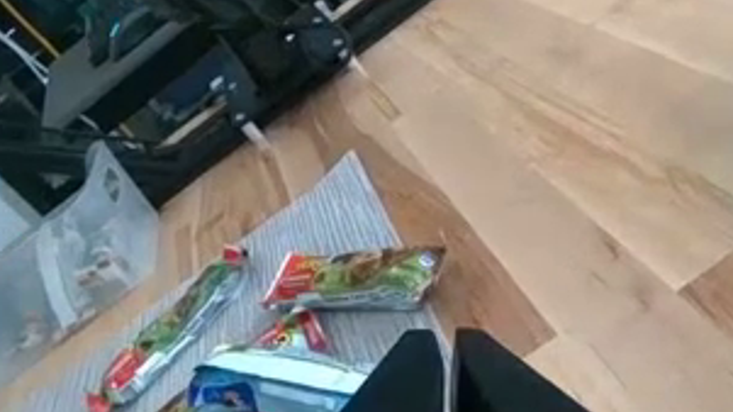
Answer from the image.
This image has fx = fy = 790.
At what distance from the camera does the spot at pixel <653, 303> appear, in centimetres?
28.5
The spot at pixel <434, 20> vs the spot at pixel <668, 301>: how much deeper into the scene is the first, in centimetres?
36.2
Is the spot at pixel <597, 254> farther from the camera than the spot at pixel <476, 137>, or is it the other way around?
spot at pixel <476, 137>
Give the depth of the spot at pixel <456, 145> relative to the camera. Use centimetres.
46.6
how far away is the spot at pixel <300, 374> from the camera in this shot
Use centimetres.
32.9
